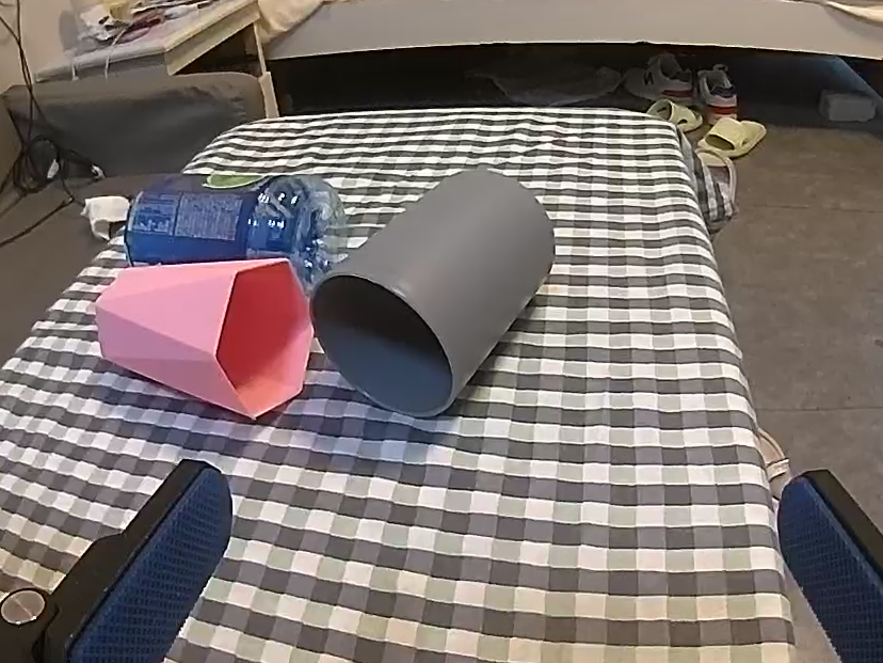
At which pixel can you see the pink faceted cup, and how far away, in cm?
<211, 331>, 23.8 cm
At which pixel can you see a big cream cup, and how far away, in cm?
I'd need a view that shows the big cream cup, and this one doesn't.
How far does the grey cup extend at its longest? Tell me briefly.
Probably 11.8 cm.
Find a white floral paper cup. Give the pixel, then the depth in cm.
I'd need a view that shows the white floral paper cup, and this one doesn't.
